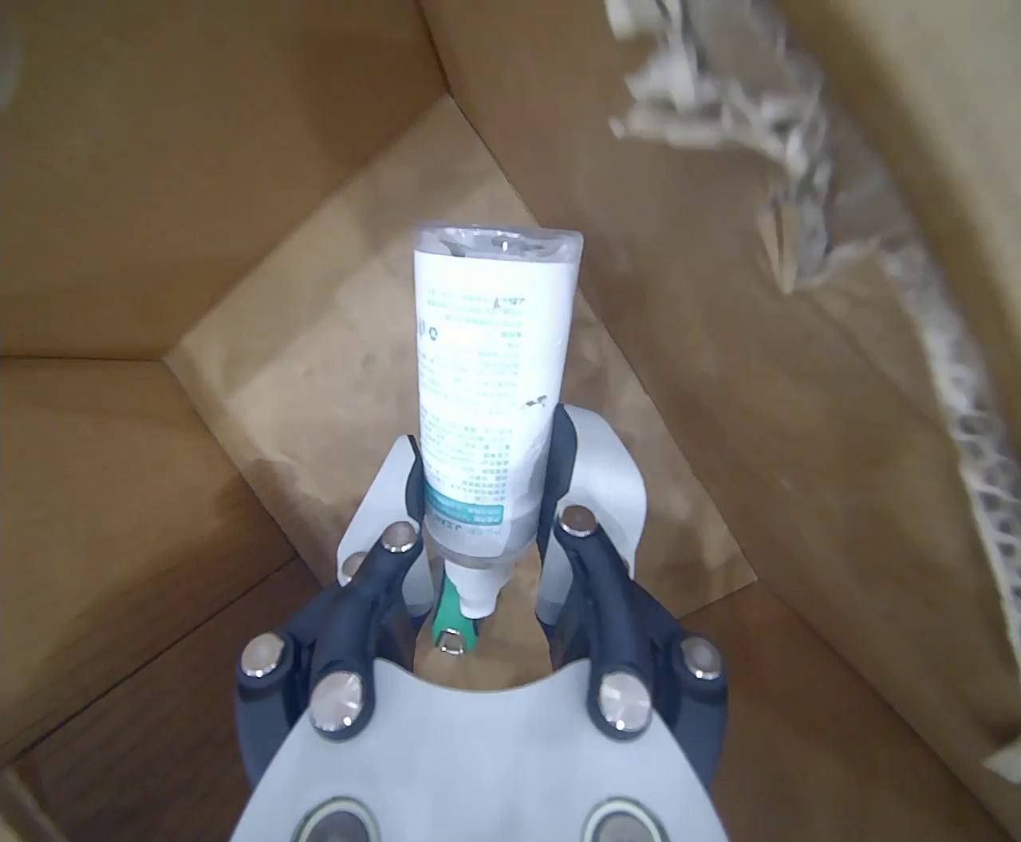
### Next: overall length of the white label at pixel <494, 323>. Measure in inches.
~3.2 inches

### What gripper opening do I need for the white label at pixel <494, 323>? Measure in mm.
~38 millimetres

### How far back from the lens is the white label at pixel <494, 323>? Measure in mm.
~94 millimetres

